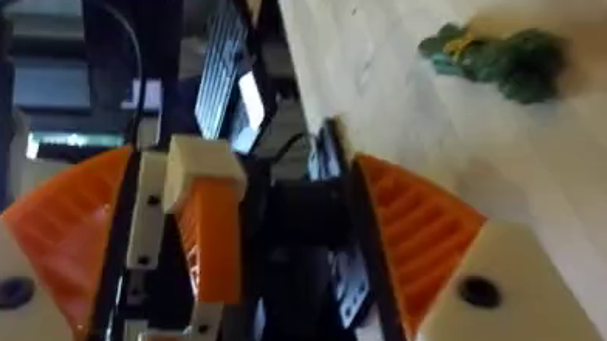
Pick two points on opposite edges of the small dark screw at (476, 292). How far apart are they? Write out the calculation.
Actual size ≈ 1.2 cm
Opposite edges: (459, 292), (499, 292)
Size in pixels = 499 - 459 = 40 px
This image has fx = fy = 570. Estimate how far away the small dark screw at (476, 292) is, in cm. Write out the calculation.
Depth = focal length × actual size / size in pixels = 570 × 1.2 / 40 = 17.1 cm
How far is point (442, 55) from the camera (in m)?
0.34
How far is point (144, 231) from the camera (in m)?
0.34
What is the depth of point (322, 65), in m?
0.66
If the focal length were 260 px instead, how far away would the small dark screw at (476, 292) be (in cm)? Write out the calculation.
Depth = focal length × actual size / size in pixels = 260 × 1.2 / 40 = 7.8 cm
